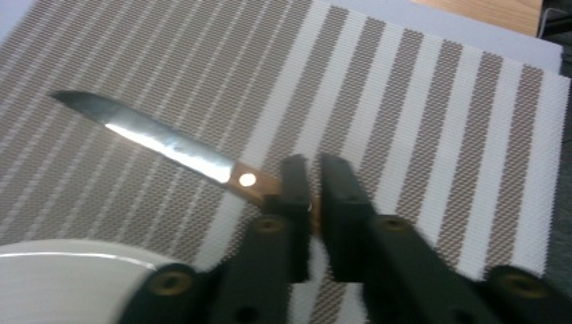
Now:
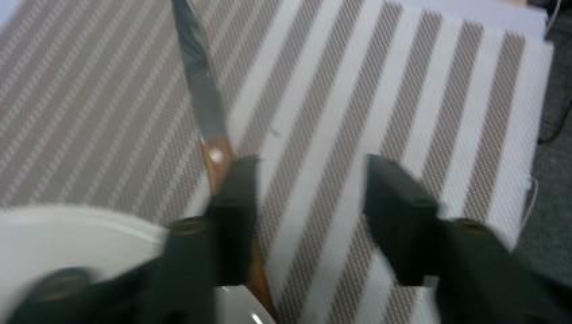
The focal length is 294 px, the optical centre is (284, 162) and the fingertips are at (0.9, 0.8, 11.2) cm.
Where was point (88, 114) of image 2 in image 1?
[88, 147]
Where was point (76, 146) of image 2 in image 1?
[77, 180]
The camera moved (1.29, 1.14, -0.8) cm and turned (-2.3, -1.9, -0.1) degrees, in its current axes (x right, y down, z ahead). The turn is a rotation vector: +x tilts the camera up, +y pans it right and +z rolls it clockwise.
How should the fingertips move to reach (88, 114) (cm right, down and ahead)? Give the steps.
Match in image 1: (88, 147)
Lens distortion: small
Without the rotation = (88, 147) rotated by (2.3, 1.9, 0.1) degrees = (101, 135)
Shift in y = 135 - 114 = 21 px
Pixels from centre = 135 - 162 = -27 px
Depth = (focal length * move down - pixels from centre * move ahead) / shift = (294 * 1.14 - (-27) * (-0.8)) / 21 = (335.16 - 21.6) / 21 = 313.56 / 21 = 14.9 cm
Right of the camera ~ -10.1 cm
Down from the camera ~ -2.5 cm
Offset = (right, down, depth) - fingertips = (-10.1, -2.5, 14.9) - (0.9, 0.8, 11.2) = (-11.0, -3.3, 3.7) cm
Between the fingers? no
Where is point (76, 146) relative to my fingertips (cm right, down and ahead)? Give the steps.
Match in image 1: (77, 180)
Lens distortion: small
Without the rotation = (77, 180) rotated by (2.3, 1.9, 0.1) degrees = (92, 168)
Shift in y = 168 - 146 = 22 px
Pixels from centre = 168 - 162 = 6 px
Depth = (focal length * move down - pixels from centre * move ahead) / shift = (294 * 1.14 - 6 * (-0.8)) / 22 = (335.16 - (-4.8)) / 22 = 339.96 / 22 = 15.5 cm
Right of the camera = (x - centre x) * depth / focal length = (76 - 284) * 15.5 / 294 = -11.0 cm
Down from the camera = (y - centre y) * depth / focal length = (146 - 162) * 15.5 / 294 = -0.8 cm
Offset = (right, down, depth) - fingertips = (-11.0, -0.8, 15.5) - (0.9, 0.8, 11.2) = (-11.9, -1.6, 4.3) cm
Between the fingers? no
